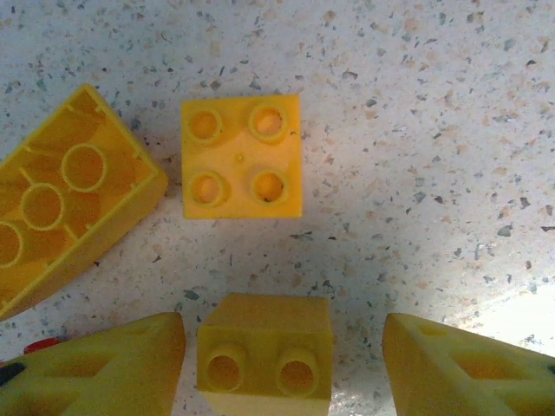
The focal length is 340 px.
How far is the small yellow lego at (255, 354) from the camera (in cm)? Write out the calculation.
Physical span ≈ 3.1 cm
Opposite edges: (197, 354), (332, 354)
Apparent span = 332 - 197 = 135 px
Depth = focal length * physical span / apparent span = 340 * 3.1 / 135 = 7.8 cm
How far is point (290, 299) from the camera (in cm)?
10.1
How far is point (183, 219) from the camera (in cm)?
10.8
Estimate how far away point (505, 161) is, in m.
0.098
